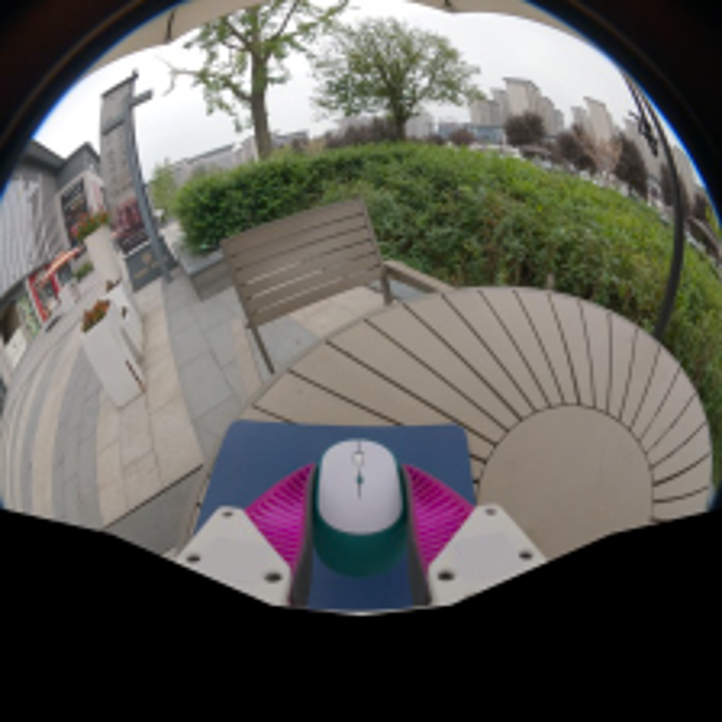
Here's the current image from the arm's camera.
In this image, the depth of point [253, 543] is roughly 0.07 m.
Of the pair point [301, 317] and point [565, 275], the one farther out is point [301, 317].
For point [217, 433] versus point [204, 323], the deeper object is point [204, 323].
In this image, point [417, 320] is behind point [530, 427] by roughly 0.17 m.
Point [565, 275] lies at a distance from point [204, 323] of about 2.58 m.
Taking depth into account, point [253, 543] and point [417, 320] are 0.38 m apart.
